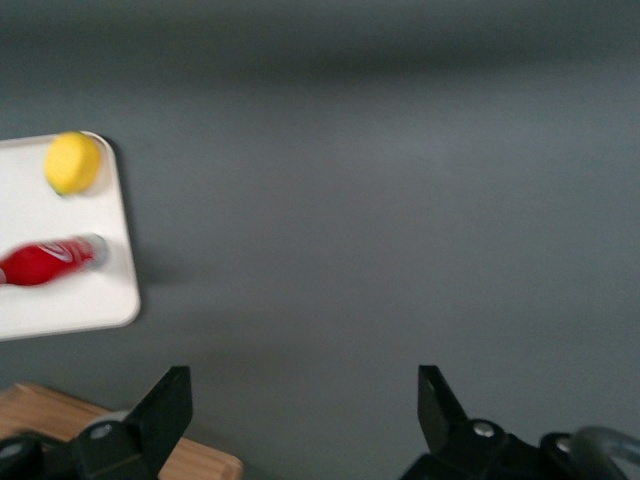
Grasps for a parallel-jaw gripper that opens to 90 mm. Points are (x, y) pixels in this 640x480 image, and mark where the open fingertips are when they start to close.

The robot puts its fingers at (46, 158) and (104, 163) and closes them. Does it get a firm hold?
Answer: Yes

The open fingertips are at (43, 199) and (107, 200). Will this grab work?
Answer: No

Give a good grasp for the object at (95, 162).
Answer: [[78, 130], [78, 198]]

